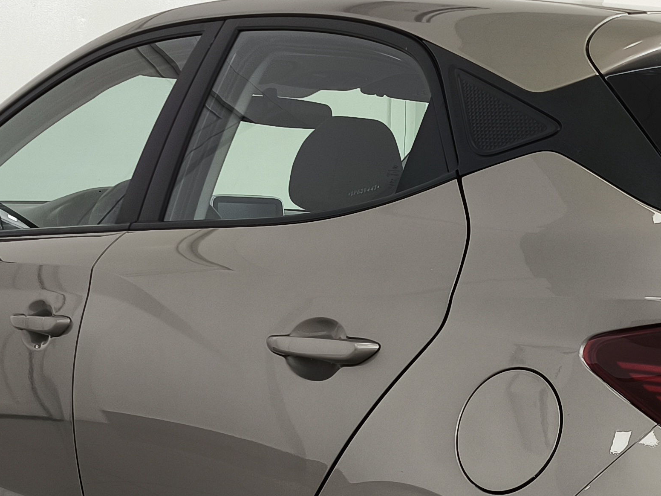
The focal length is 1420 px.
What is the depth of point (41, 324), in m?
2.696
